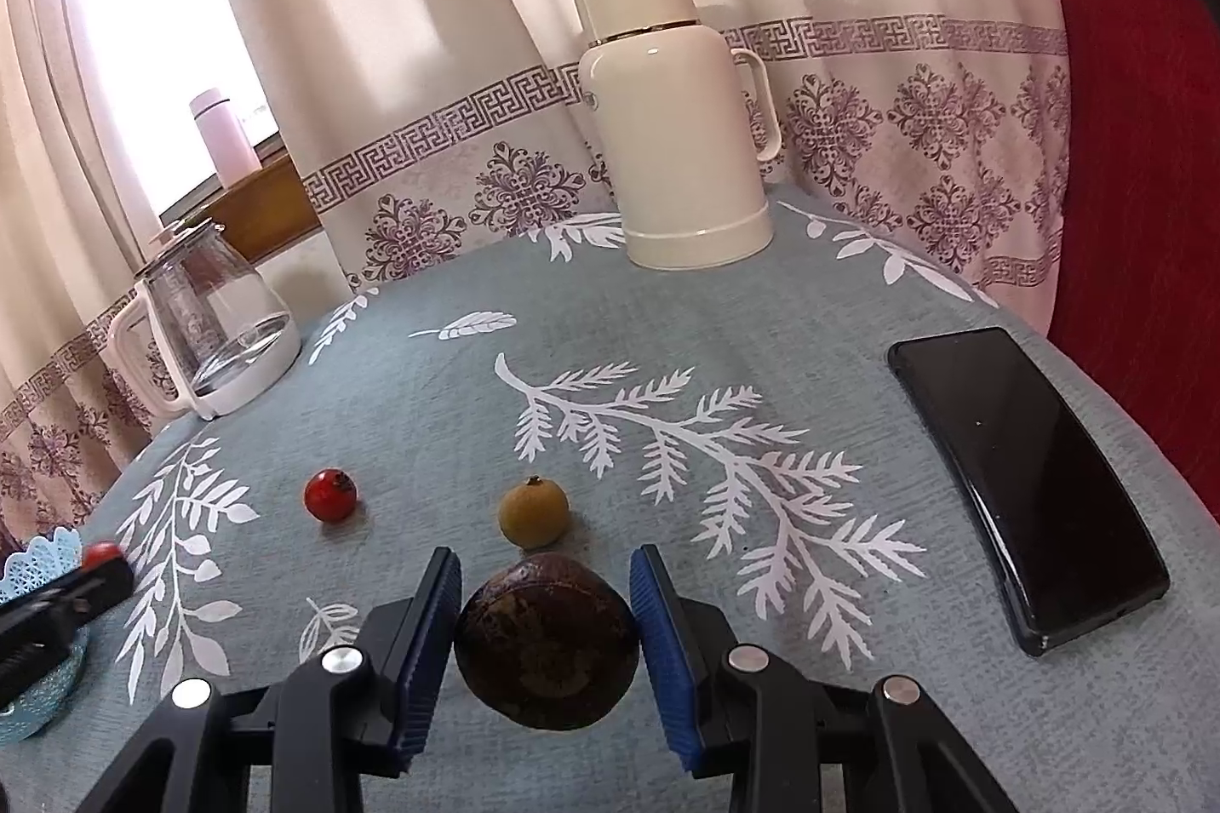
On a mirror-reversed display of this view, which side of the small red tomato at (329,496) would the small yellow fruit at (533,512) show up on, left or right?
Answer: left
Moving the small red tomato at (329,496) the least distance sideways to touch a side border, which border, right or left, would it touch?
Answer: left
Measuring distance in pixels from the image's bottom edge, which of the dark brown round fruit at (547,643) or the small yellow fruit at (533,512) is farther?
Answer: the small yellow fruit
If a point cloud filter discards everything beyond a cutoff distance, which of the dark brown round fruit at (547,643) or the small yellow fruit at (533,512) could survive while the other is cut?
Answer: the dark brown round fruit
